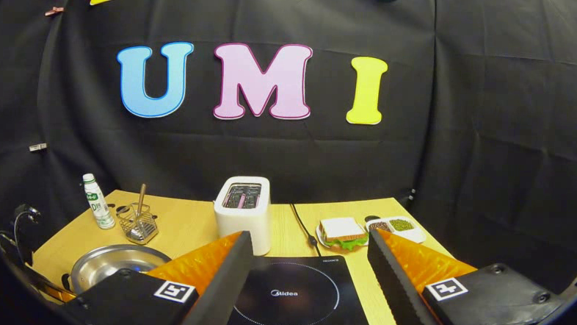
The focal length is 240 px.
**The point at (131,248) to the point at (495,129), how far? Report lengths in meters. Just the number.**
1.223

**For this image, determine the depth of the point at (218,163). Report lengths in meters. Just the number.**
0.874

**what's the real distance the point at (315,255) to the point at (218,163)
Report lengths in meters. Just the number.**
0.525

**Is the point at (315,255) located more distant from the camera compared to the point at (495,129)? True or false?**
false

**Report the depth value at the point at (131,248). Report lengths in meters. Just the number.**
0.438

